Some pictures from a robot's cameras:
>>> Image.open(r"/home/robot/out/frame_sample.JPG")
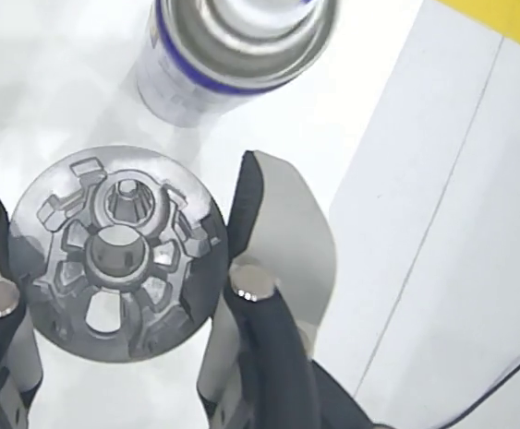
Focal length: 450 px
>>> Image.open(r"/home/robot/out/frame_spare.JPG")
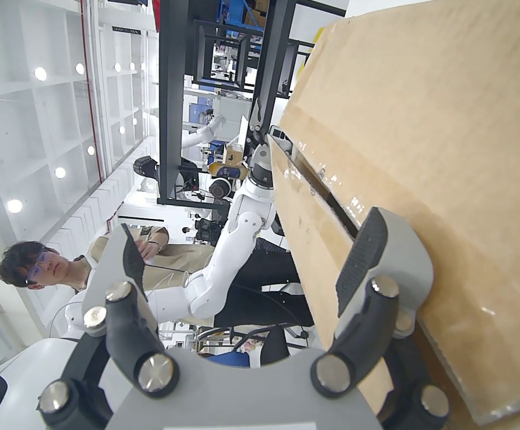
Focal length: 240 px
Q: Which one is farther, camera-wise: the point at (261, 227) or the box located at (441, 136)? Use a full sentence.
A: In this photo, of the point at (261, 227) and the box located at (441, 136), the more distant one is the point at (261, 227).
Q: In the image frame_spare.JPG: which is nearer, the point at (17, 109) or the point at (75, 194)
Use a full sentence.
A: In the comparison between the point at (17, 109) and the point at (75, 194), the closer to the camera is the point at (17, 109).
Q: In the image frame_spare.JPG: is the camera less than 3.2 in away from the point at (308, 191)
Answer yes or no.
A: no
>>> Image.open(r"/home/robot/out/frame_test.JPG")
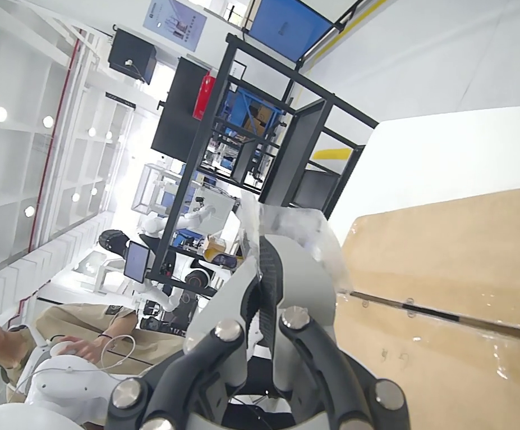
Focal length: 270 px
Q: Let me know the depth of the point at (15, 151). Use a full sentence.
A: The distance between the camera and the point at (15, 151) comes out to 159.9 in.
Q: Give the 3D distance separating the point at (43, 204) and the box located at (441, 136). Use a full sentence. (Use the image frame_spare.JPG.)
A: As the crow flies, the point at (43, 204) to the box located at (441, 136) is 209.1 in.
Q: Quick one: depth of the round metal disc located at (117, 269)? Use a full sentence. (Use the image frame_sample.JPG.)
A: Relative to the camera, the round metal disc located at (117, 269) sits at a depth of 4.2 in.
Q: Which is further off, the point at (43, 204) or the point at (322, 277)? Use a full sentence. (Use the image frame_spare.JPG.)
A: Depth comparison of the point at (43, 204) and the point at (322, 277): the farther is the point at (43, 204).
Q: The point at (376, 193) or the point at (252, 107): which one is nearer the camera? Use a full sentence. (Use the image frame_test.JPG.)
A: Of the point at (376, 193) and the point at (252, 107), the one in front from the camera's view is the point at (376, 193).
